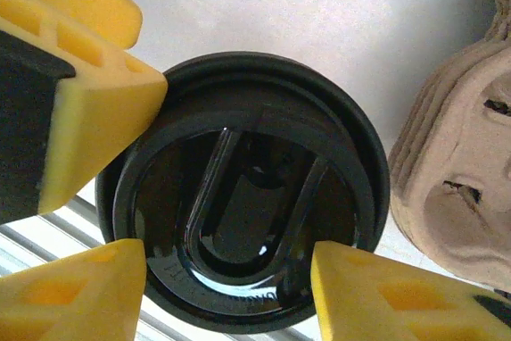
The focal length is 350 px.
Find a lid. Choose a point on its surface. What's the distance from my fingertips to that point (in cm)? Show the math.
Where the fingertips would meet: pixel (228, 256), depth ≈ 9.4 cm
Lid: pixel (243, 194), depth ≈ 8.8 cm
Forward = object depth - fingertip depth = 8.8 - 9.4 = -0.6 cm
Right of the fingertips ≈ 0.4 cm
Down from the fingertips ≈ -1.8 cm
Distance = √(forward² + right² + down²) = √((-0.6)² + 0.4² + (-1.8)²) = 1.9 cm
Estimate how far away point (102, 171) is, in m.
0.098
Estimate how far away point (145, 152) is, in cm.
8.6
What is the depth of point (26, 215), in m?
0.073
